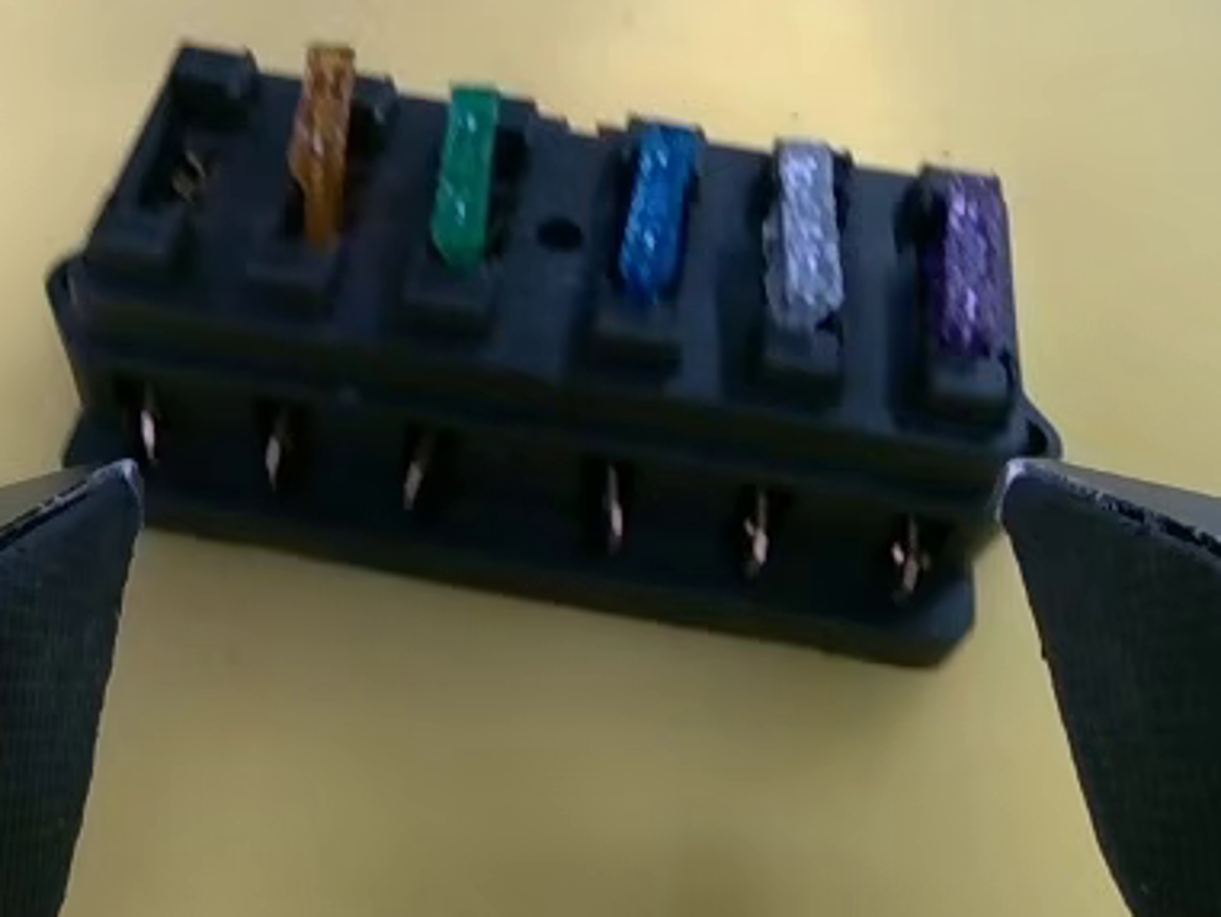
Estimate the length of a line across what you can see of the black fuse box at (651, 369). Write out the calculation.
Physical size ≈ 10.3 cm
Opposite edges: (58, 264), (1055, 441)
Size in pixels = √((1055 − 58)² + (441 − 264)²) = 1013 px
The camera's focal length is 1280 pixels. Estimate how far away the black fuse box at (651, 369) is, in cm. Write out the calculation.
Depth = focal length × physical size / size in pixels = 1280 × 10.3 / 1013 = 13.0 cm
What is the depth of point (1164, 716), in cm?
7.9
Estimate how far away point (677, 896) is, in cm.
11.4
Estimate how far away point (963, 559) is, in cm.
12.7
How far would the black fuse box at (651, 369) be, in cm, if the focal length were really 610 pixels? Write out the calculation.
Depth = focal length × physical size / size in pixels = 610 × 10.3 / 1013 = 6.2 cm
